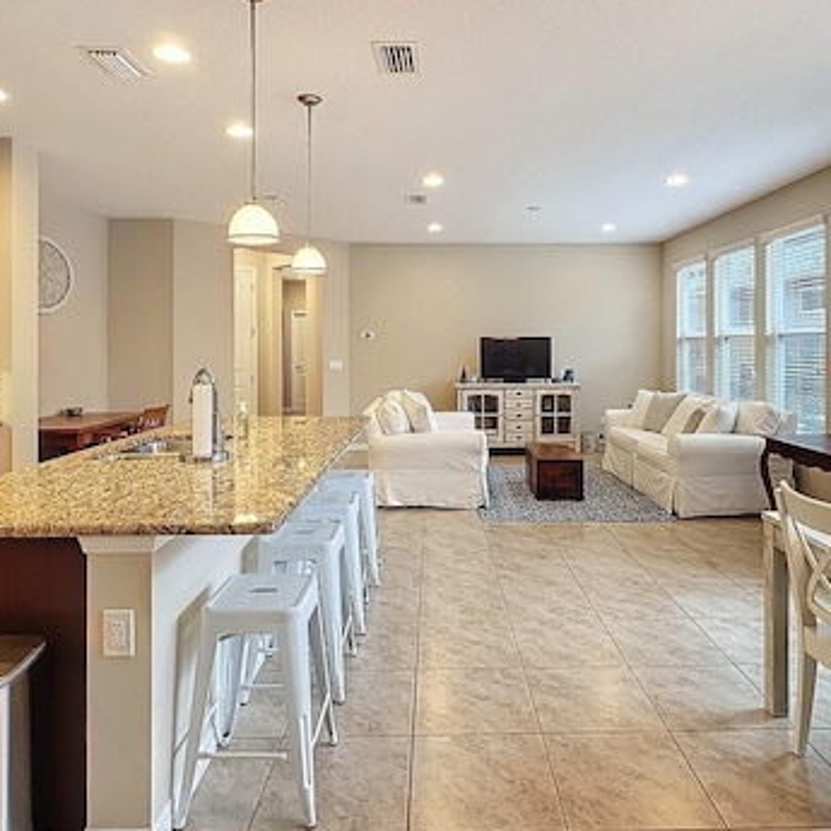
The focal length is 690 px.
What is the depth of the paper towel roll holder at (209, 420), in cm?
272.8
